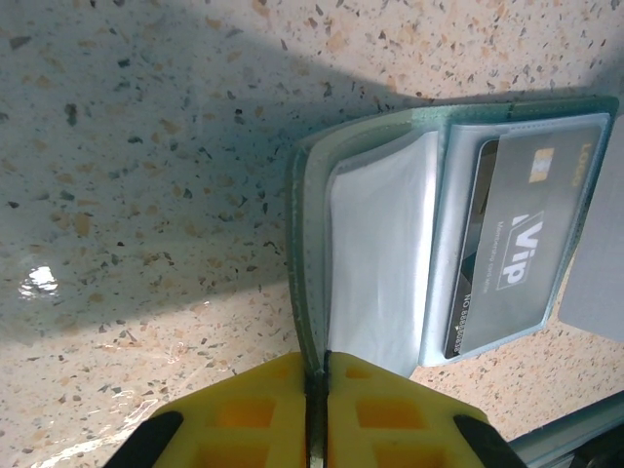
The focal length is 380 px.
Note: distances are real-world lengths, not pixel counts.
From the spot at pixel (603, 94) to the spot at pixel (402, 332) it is 118 mm.
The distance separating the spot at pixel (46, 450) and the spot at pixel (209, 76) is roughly 111 mm.
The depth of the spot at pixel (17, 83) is 73 mm.
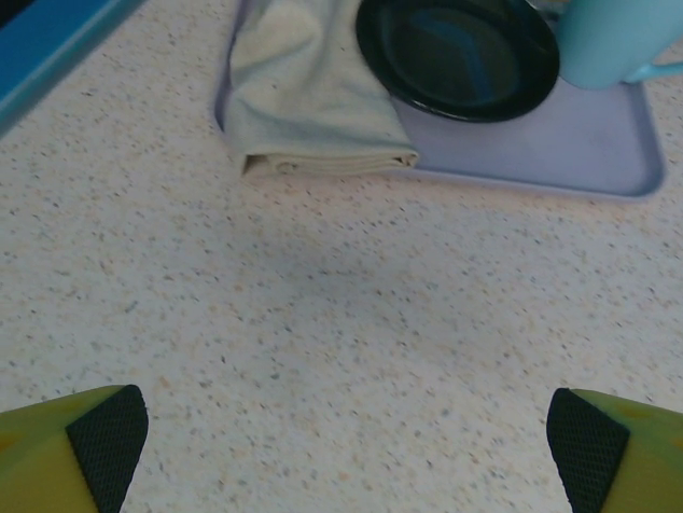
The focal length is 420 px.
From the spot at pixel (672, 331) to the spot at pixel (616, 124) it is 156 mm.
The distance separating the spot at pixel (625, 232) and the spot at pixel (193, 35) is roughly 332 mm.
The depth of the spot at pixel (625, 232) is 278 mm.
